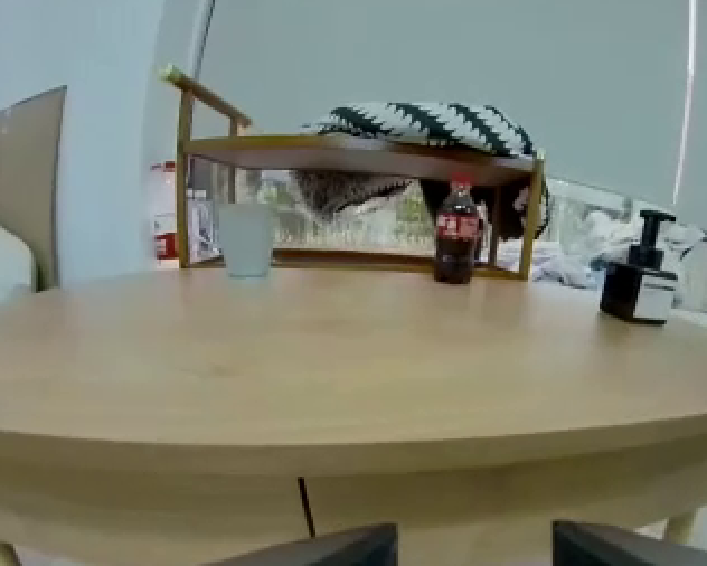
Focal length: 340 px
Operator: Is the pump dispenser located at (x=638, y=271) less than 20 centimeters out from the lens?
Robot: no
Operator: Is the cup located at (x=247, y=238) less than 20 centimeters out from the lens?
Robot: no
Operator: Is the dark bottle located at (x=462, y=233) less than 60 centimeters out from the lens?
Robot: yes
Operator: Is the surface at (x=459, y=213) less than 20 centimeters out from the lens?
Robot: no
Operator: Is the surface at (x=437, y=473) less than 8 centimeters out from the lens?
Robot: no
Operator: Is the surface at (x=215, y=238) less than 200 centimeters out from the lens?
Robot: yes
